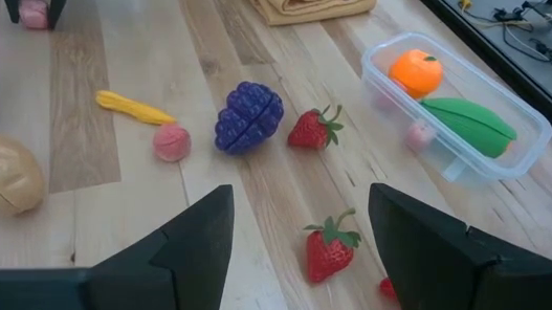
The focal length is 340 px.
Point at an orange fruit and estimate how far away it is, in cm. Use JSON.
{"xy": [417, 69], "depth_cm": 35.3}
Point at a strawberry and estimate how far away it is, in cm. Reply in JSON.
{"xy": [330, 242], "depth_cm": 22.6}
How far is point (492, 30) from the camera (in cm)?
254.7
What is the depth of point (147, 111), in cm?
28.7
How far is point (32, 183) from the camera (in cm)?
20.7
